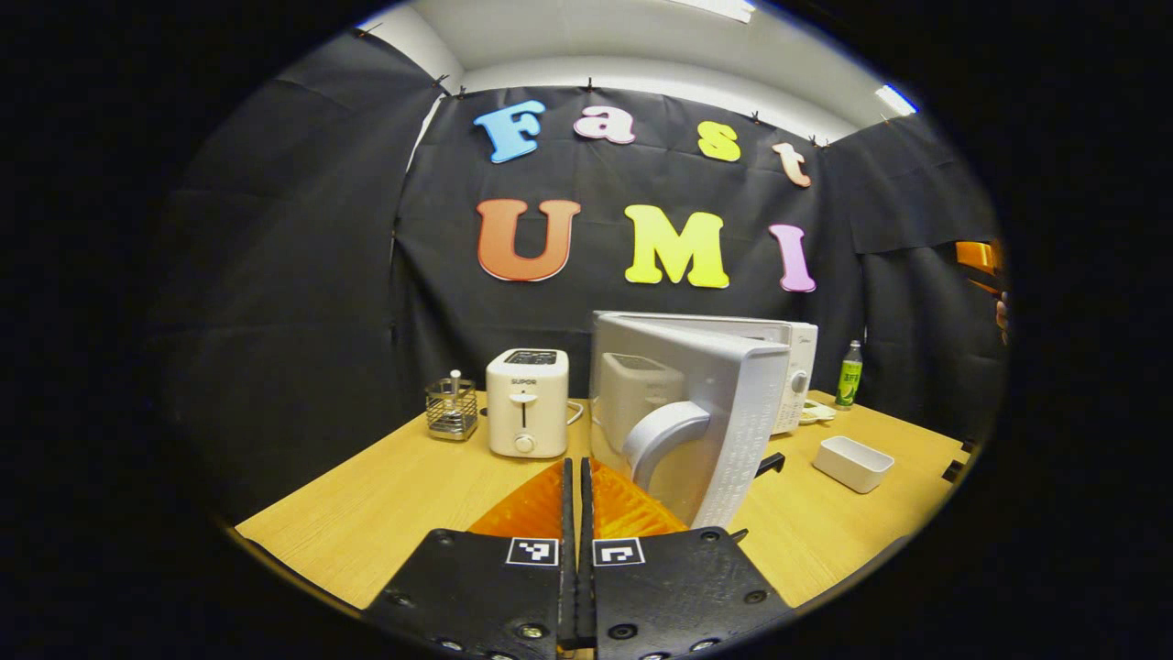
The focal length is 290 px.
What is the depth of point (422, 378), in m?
0.826
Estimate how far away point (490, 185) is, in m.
0.830
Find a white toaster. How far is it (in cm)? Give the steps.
Pixel: (527, 374)
Edge pixels: (487, 403), (566, 403)
Size in the image = 566 − 487 = 79 px
Physical size ≈ 11.9 cm
Distance = focal length × physical size / size in the image = 290 × 11.9 / 79 = 43.7 cm
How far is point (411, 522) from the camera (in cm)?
22.3
